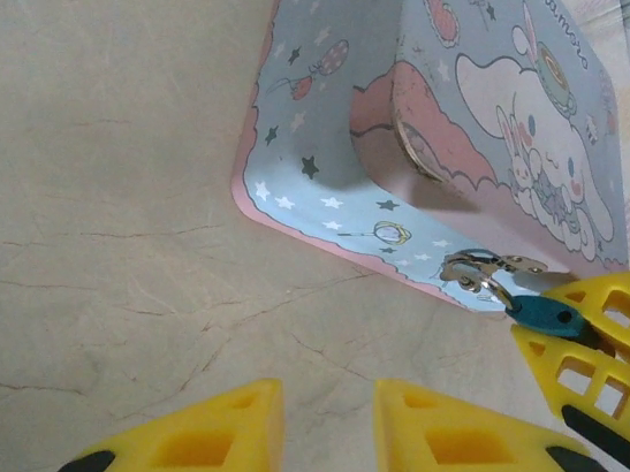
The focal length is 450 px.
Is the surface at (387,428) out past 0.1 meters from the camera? no
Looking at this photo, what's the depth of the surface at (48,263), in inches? 4.7 inches
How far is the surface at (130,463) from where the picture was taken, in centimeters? 6.2 centimeters
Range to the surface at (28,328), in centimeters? 11.3 centimeters
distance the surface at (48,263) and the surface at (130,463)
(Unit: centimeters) 7.5 centimeters
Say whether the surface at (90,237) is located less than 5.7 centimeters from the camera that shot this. no
